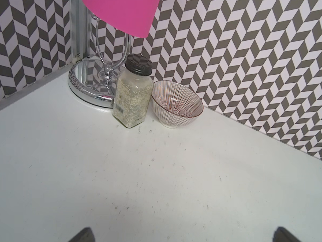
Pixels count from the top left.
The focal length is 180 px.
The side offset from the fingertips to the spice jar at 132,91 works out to 3 inches to the left.
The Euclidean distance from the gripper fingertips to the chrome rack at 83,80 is 15 inches.
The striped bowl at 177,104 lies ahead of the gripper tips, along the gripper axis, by 13 inches.
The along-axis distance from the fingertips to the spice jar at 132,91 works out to 9 inches.
